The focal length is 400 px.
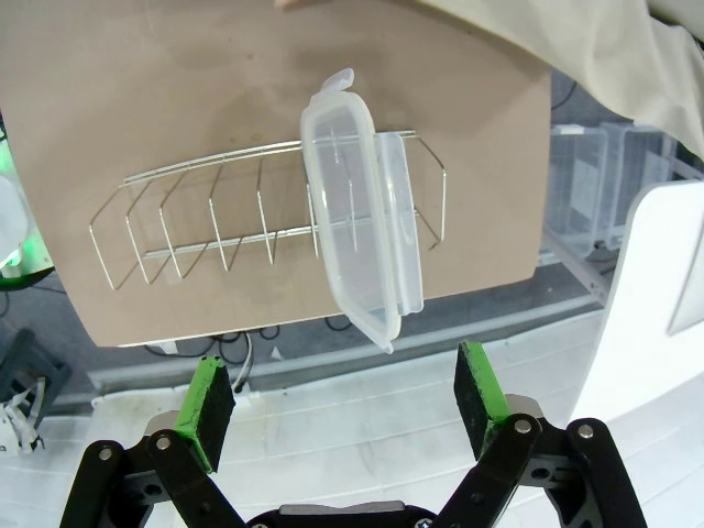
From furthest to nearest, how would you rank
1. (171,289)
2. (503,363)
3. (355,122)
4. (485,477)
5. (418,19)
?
(503,363) → (171,289) → (418,19) → (355,122) → (485,477)

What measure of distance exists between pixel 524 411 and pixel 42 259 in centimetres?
72.2

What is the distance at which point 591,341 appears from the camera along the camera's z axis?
158.5cm

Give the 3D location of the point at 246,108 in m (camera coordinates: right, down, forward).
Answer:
(-0.103, -0.153, 0.347)

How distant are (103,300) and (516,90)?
53.2 centimetres

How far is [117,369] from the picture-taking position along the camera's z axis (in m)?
1.711

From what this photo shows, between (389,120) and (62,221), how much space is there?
382 millimetres

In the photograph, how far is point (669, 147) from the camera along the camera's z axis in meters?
1.278

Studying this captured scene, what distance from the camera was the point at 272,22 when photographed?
309mm

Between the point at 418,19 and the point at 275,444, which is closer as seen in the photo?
the point at 418,19

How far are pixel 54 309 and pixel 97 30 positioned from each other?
5.766 ft

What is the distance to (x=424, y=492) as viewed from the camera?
48.42 inches

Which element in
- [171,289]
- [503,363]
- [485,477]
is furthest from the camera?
[503,363]

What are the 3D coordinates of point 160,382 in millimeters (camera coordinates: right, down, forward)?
(-972, 552, 1763)

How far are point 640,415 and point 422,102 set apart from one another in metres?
1.554

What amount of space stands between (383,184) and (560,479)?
0.199 metres

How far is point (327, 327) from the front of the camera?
1643 millimetres

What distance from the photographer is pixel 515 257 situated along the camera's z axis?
0.463m

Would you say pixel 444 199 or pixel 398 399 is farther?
pixel 398 399

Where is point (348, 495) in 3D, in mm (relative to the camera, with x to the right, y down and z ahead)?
(-30, 801, 1271)

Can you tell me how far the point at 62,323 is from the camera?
1.555 metres

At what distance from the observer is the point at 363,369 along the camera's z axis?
1.774 metres

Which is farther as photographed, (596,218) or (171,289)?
(596,218)
